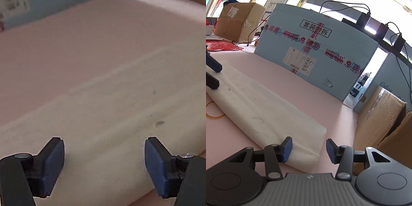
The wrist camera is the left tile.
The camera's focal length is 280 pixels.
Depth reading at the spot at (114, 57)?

Roughly 30.3 cm.

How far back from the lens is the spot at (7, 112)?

24.9 cm.

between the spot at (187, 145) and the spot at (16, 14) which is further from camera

I think the spot at (16, 14).

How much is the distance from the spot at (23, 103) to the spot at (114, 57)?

The distance is about 11.2 cm.

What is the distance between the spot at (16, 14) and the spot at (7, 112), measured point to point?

Just about 22.7 cm.

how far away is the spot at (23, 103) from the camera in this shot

25.6 cm or so.

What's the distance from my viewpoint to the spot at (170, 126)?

It's about 18.1 cm away.

